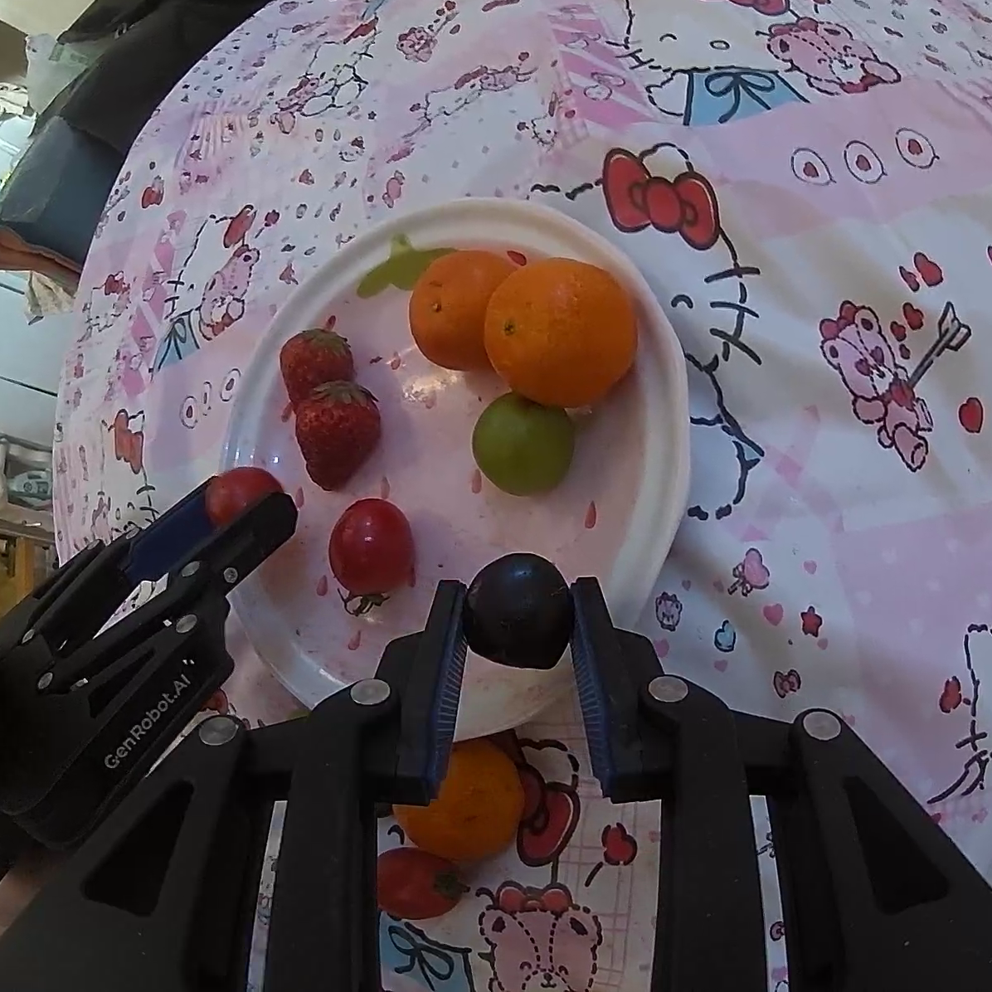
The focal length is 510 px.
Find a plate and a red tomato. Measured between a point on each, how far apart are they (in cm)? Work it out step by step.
Plate: pixel (608, 522), depth ≈ 15.1 cm
Red tomato: pixel (372, 556), depth ≈ 16.7 cm
Offset in the image plane ≈ 7.7 cm
Depth offset = 16.7 - 15.1 = 1.6 cm
Straight-line distance = √(offset in the image plane² + depth offset²) = √(7.7² + 1.6²) = 7.9 cm
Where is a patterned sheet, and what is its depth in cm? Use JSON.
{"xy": [898, 170], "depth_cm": 11.2}
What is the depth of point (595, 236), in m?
0.152
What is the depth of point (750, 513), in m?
0.128
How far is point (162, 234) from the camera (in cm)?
30.3
